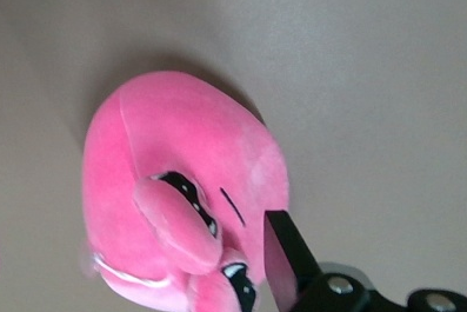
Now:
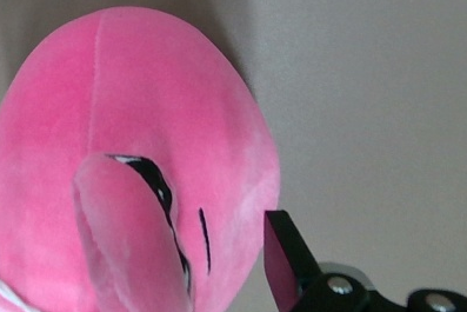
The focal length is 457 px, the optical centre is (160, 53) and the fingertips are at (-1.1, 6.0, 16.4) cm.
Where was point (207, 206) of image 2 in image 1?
[224, 185]
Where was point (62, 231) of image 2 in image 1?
[142, 230]
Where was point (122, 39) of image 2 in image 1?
[136, 105]
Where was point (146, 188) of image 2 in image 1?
[175, 189]
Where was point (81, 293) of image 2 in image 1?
[167, 260]
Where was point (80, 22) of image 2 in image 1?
[108, 102]
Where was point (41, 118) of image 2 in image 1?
[107, 170]
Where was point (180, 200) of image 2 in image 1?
[204, 187]
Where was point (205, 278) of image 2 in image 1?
[243, 229]
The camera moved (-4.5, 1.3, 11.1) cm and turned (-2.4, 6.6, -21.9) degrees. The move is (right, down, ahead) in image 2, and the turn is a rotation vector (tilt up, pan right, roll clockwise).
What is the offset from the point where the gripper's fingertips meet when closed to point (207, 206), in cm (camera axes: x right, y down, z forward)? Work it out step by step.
Match in image 1: (224, 185)
Lens distortion: small
Without the rotation = (224, 185) rotated by (2.4, -6.6, 21.9) degrees = (122, 169)
Shift in x = 122 − 207 = -85 px
Pixels from centre = 122 − 160 = -38 px
Depth = (focal length × move right − pixels from centre × move ahead) ÷ shift = (457 × (-4.5) − (-38) × 11.1) ÷ (-85) = (-2056.5 − (-421.8)) ÷ (-85) = -1634.7 ÷ (-85) = 19.2 cm
Right of the camera = (x − centre x) × depth ÷ focal length = (207 − 160) × 19.2 ÷ 457 = 2.0 cm
Down from the camera = (y − centre y) × depth ÷ focal length = (206 − 53) × 19.2 ÷ 457 = 6.4 cm
Offset = (right, down, depth) − fingertips = (2.0, 6.4, 19.2) − (-1.1, 6.0, 16.4) = (3.1, 0.4, 2.8) cm
Between the fingers? no
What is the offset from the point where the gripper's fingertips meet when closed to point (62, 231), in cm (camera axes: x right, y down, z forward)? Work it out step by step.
Match in image 1: (142, 230)
Lens distortion: small
Without the rotation = (142, 230) rotated by (2.4, -6.6, 21.9) degrees = (29, 182)
Shift in y = 182 − 231 = -49 px
Pixels from centre = 182 − 53 = 129 px
Depth = (focal length × move down − pixels from centre × move ahead) ÷ shift = (457 × 1.3 − 129 × 11.1) ÷ (-49) = (594.1 − 1431.9) ÷ (-49) = -837.8 ÷ (-49) = 17.1 cm
Right of the camera = (x − centre x) × depth ÷ focal length = (62 − 160) × 17.1 ÷ 457 = -3.7 cm
Down from the camera = (y − centre y) × depth ÷ focal length = (231 − 53) × 17.1 ÷ 457 = 6.7 cm
Offset = (right, down, depth) − fingertips = (-3.7, 6.7, 17.1) − (-1.1, 6.0, 16.4) = (-2.6, 0.7, 0.7) cm
Between the fingers? maybe
